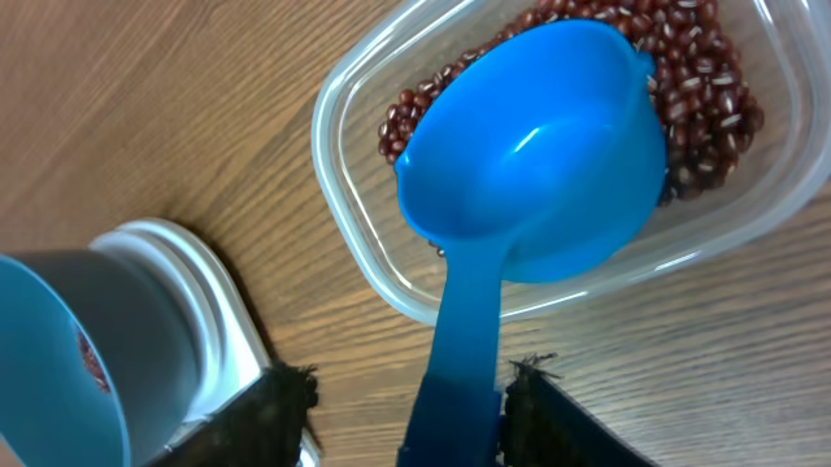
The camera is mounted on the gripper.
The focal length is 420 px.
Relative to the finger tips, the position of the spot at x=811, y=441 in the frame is lower.
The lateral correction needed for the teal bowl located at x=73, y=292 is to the left.
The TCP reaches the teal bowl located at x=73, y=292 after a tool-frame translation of 181 mm to the left, 51 mm down and 115 mm forward.
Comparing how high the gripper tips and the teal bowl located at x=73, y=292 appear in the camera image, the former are lower.
